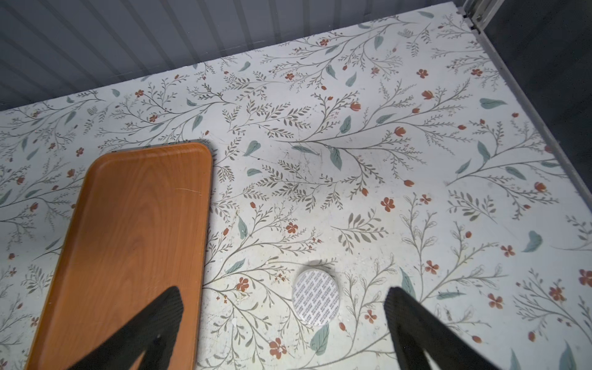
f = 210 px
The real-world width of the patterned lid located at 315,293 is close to 2 in.
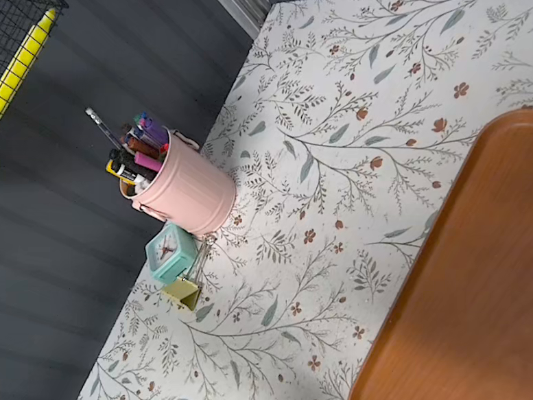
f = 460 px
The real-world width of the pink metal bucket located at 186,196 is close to 4 in.
